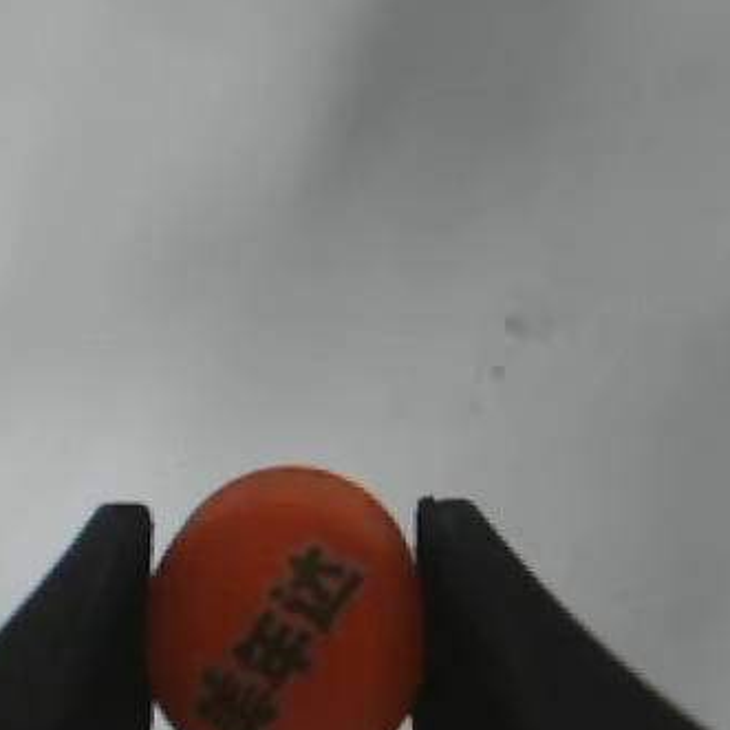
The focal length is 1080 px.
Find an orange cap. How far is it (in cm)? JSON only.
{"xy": [285, 616], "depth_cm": 9.9}
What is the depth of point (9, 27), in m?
0.174
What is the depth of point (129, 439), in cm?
18.5
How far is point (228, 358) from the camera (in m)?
0.183
